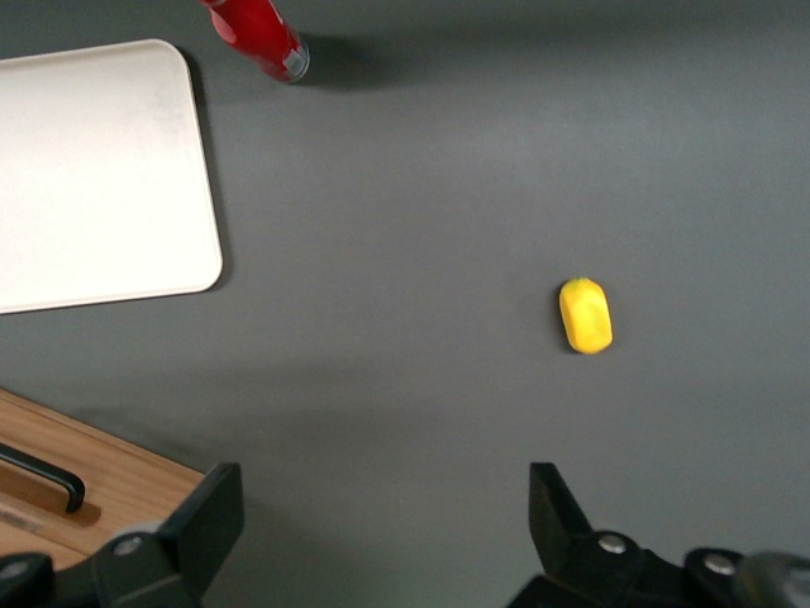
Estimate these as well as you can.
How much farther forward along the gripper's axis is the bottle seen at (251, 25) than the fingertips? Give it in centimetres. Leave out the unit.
26.0
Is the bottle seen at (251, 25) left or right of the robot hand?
left
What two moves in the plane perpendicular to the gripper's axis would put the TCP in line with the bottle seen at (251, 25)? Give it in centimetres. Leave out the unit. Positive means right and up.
(-11.8, 24.3)
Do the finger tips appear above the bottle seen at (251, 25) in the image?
no
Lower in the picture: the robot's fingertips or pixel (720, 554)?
pixel (720, 554)
